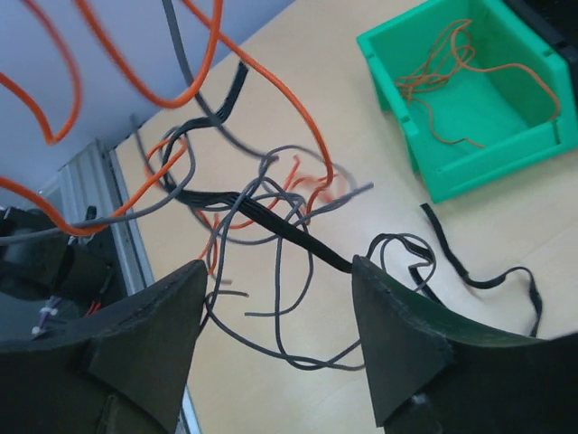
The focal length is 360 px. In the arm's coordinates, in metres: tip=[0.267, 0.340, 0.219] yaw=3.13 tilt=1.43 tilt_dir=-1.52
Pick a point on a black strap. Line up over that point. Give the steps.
Black strap: at (494, 282)
Where the gripper would land: (372, 349)
Offset right in the image ≈ 0.104 m
Offset up in the image ≈ 0.040 m
Image right, in the arm's axes = (cos(yaw), sin(yaw)) = (cos(3.13), sin(3.13)) = (-1.000, 0.012)
Image up, in the arm's axes = (-sin(yaw), cos(yaw)) = (-0.012, -1.000)
Move = offset right * image right + offset up * image up = 0.104 * (-1.000, 0.012) + 0.040 * (-0.012, -1.000) = (-0.104, -0.039) m
Goal = tip + move = (0.267, 0.340) + (-0.104, -0.039) = (0.163, 0.301) m
Distance to move = sqrt((-0.104)^2 + (-0.039)^2) = 0.111 m
Lined up to begin with (within 0.02 m)? 0.111 >= 0.02, so no
